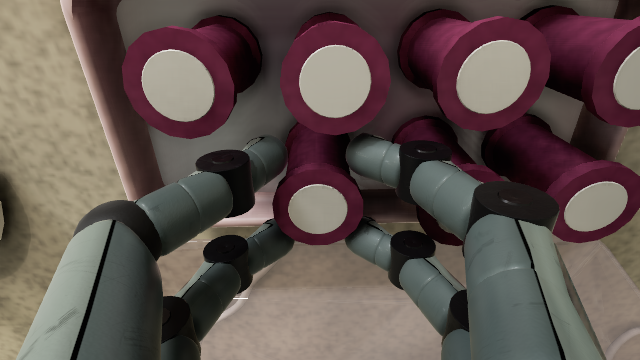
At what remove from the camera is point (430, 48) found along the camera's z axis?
123 mm

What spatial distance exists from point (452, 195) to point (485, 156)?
105 millimetres

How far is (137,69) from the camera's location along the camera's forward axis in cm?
10.3

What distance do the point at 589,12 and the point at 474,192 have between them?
0.429 feet

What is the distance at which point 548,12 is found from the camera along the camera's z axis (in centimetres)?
14.4

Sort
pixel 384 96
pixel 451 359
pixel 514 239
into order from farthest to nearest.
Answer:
pixel 384 96
pixel 451 359
pixel 514 239

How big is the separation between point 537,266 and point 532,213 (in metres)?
0.017

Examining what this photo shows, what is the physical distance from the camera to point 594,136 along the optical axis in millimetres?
169

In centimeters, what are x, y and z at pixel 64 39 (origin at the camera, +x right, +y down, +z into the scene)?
(-13.6, -7.5, 18.2)

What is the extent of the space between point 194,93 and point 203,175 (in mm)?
28

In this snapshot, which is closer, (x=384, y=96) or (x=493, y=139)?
(x=384, y=96)

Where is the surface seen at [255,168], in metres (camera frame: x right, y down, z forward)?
(-0.020, -0.004, 0.108)

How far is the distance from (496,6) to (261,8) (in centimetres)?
10.2

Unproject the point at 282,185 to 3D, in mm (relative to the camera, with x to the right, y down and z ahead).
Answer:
(-13, 2, 122)

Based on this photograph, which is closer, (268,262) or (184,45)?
(184,45)

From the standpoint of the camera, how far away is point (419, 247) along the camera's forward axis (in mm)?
122

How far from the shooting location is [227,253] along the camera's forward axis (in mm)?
122

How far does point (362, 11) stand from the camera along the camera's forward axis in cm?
14.9

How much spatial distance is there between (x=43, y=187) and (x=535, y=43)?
0.278 meters

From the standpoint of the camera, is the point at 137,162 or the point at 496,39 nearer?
the point at 496,39

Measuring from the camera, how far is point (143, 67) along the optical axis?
102 mm

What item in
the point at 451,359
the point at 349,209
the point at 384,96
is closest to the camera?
the point at 451,359

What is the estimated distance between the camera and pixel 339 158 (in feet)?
0.464
